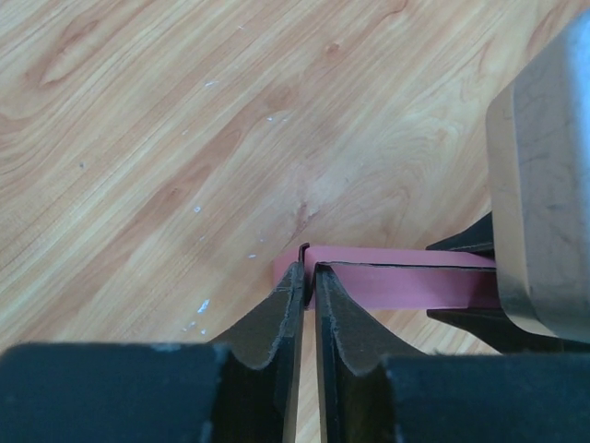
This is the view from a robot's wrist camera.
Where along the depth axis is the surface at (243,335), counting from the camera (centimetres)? 8.2
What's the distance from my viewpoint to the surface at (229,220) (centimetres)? 22.9
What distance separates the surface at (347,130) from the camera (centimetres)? 24.9
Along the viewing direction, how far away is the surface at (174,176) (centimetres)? 22.6
